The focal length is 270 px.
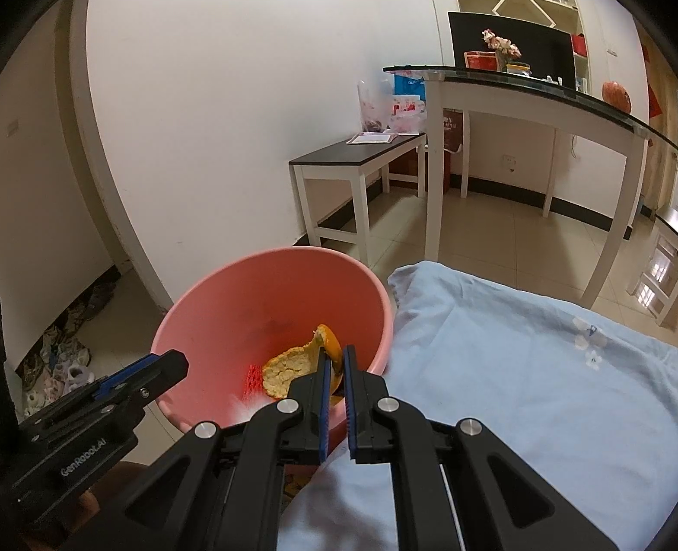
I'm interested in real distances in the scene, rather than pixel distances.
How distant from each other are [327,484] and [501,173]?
194.5 cm

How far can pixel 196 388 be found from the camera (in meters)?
0.238

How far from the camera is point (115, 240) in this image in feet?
4.286

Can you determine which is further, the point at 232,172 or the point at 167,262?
the point at 232,172

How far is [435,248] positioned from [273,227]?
60.8 centimetres

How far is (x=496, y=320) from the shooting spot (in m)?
0.218

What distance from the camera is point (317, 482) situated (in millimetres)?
132

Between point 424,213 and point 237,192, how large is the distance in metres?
1.061

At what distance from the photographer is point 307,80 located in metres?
0.906

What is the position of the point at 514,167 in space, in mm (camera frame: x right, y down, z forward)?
(1172, -743, 1397)

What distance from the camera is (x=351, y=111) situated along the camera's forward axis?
124.1 centimetres

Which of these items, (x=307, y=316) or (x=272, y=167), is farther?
(x=272, y=167)

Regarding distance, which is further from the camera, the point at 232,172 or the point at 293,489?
the point at 232,172

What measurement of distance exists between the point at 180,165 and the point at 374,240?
943mm

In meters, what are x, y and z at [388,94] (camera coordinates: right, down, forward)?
(0.319, -1.169, 1.403)

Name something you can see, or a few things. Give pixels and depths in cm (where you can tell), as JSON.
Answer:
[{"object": "bucket", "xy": [236, 297], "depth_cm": 31.0}, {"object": "orange peel", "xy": [296, 366]}, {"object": "light blue sheet", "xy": [512, 375], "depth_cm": 17.5}]

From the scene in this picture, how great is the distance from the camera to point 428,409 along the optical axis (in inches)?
6.55

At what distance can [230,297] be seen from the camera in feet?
1.000
